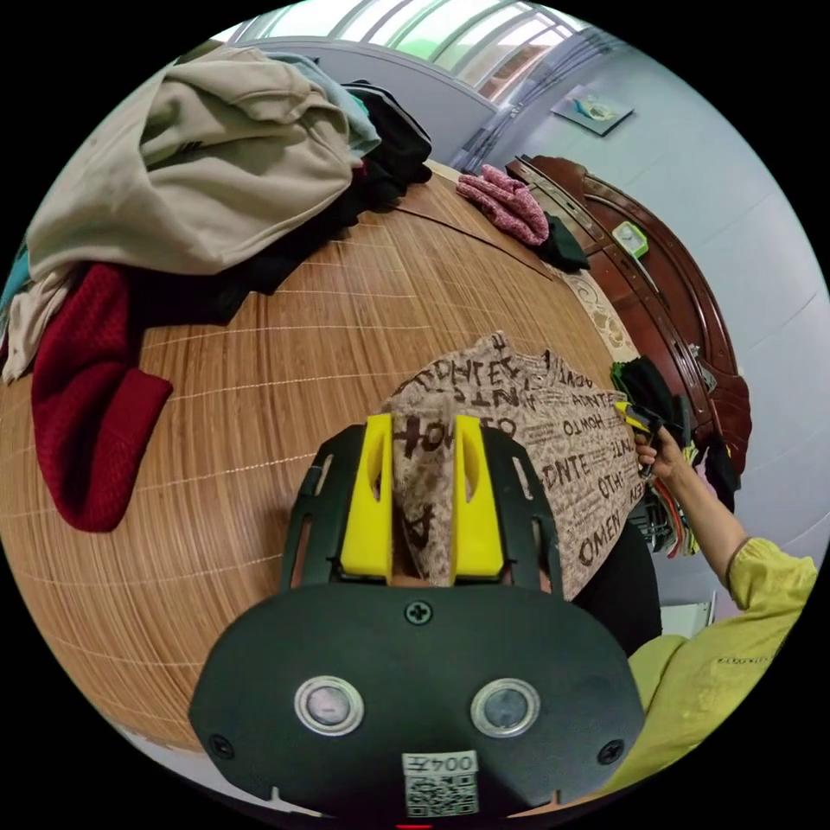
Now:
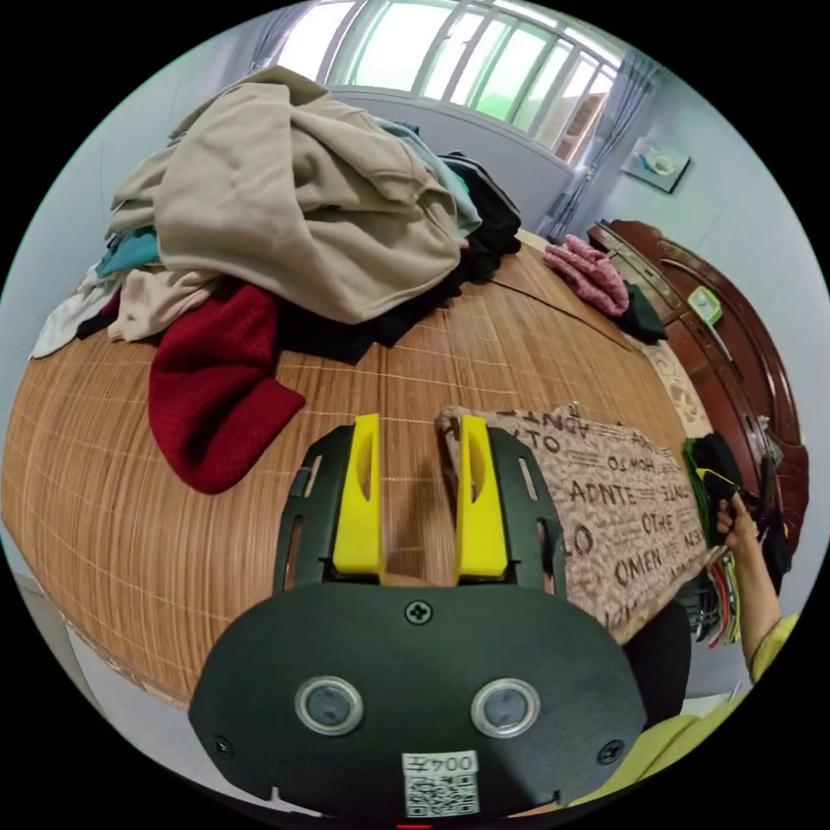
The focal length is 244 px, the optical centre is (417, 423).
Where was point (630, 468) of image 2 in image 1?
[583, 428]
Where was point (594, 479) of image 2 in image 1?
[551, 457]
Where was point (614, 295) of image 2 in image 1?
[533, 224]
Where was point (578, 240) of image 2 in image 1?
[496, 170]
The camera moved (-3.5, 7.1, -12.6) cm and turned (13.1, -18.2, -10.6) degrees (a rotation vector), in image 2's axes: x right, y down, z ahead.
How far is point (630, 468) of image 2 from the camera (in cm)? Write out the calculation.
Match in image 1: (583, 428)
Lens distortion: too large to triangulate
Depth: about 45.1 cm
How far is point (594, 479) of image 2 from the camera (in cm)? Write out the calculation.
Match in image 1: (551, 457)
Lens distortion: too large to triangulate
Depth: about 39.4 cm
